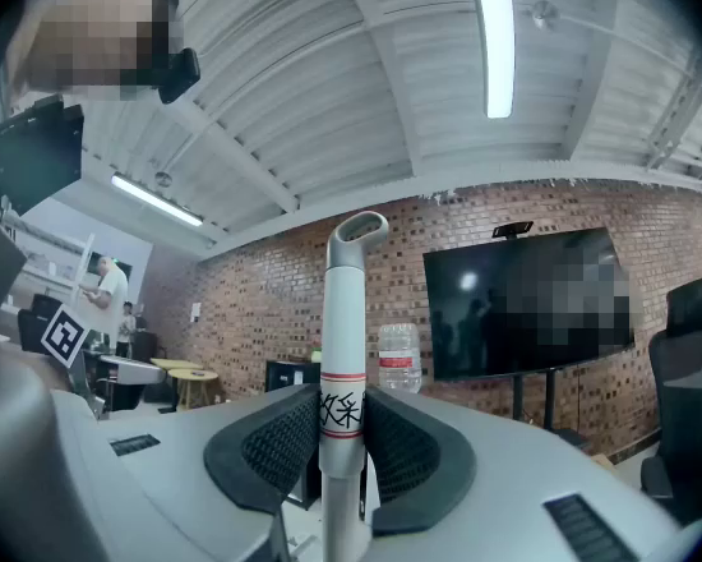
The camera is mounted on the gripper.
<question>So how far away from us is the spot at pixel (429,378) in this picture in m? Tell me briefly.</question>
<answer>Around 1.25 m.</answer>
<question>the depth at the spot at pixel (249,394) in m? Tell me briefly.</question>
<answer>Somewhere near 1.79 m.</answer>
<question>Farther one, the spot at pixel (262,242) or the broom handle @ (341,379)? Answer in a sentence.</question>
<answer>The spot at pixel (262,242) is more distant.</answer>
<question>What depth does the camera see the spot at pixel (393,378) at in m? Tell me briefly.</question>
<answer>Roughly 1.02 m from the viewpoint.</answer>
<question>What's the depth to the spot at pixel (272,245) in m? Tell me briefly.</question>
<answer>Estimated at 2.27 m.</answer>
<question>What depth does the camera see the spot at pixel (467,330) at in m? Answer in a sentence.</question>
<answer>It's about 0.92 m away.</answer>
